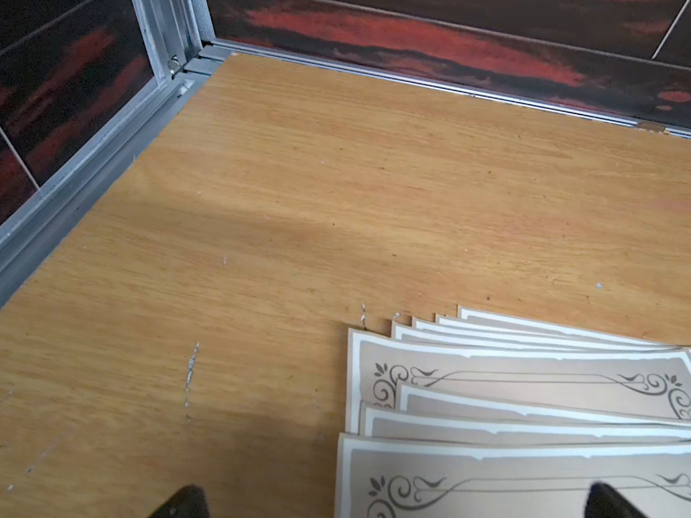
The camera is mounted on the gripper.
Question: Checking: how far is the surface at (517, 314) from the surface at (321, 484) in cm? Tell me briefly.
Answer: Approximately 12.9 cm.

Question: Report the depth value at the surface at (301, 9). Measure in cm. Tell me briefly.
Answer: Looks like 36.7 cm.

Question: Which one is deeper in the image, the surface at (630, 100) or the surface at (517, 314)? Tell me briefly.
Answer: The surface at (630, 100), it's more distant.

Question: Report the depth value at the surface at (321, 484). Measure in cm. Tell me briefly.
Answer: It's 14.9 cm away.

